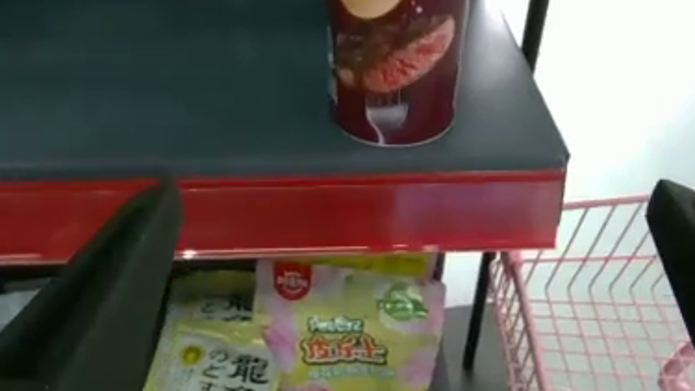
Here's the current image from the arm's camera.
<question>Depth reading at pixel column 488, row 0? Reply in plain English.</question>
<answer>Somewhere near 0.415 metres.</answer>
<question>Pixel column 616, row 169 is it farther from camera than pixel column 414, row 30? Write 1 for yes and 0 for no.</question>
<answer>1</answer>
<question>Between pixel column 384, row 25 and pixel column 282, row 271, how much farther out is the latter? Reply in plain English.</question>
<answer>0.283 metres more distance.</answer>
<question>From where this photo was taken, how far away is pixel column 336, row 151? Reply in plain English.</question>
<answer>I'd say 0.295 metres.</answer>
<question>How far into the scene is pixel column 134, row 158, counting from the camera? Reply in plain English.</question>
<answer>Its depth is about 0.293 metres.</answer>
